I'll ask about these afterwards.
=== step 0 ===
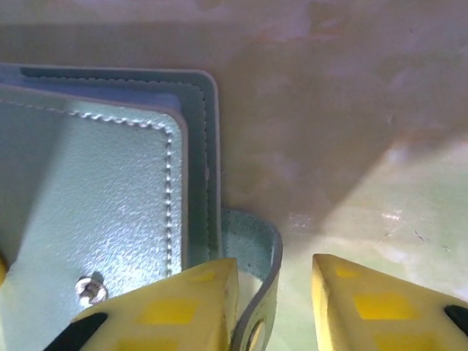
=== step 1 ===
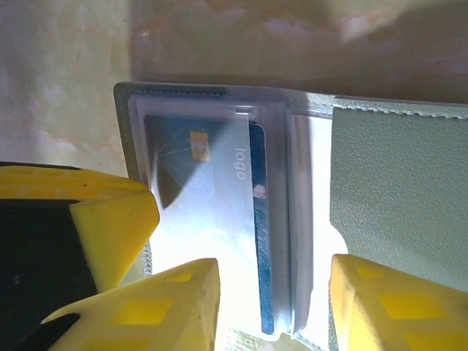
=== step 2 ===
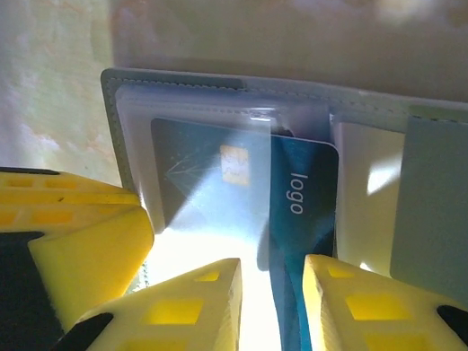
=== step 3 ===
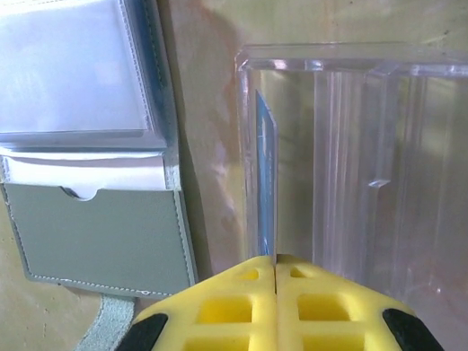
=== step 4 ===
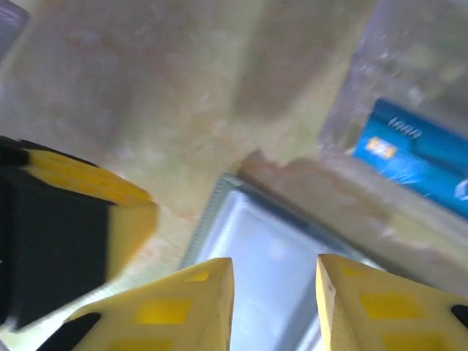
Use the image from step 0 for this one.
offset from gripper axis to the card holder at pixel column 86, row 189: left 0.050 m; up 0.020 m
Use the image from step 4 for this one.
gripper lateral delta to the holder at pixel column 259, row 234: left 0.007 m
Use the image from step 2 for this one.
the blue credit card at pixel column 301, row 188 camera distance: 0.085 m
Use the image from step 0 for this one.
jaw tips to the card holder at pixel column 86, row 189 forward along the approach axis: 0.009 m
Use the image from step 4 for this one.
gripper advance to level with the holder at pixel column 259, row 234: 0.080 m
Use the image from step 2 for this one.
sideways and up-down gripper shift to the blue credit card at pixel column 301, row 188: right 0.006 m; up 0.025 m
